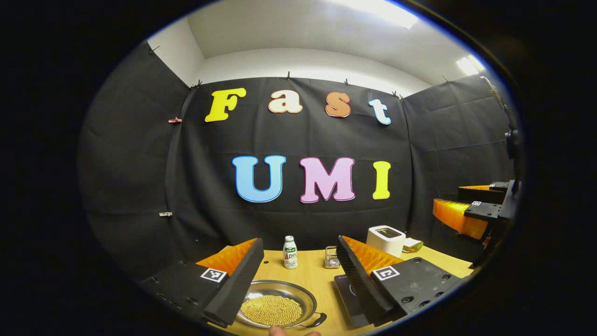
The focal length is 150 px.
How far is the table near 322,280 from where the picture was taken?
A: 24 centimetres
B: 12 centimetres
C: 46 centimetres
C
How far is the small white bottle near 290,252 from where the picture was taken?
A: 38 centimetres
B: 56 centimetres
B
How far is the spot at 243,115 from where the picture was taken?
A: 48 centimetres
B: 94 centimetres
B
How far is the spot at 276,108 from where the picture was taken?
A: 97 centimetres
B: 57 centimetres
A
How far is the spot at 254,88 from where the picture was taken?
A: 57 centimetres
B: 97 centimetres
B
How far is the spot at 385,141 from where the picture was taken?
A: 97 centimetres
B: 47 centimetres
A
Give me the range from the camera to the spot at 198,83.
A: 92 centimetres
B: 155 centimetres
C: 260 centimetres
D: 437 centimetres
A
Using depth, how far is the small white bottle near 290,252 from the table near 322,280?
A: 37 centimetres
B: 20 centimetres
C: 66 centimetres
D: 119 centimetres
B
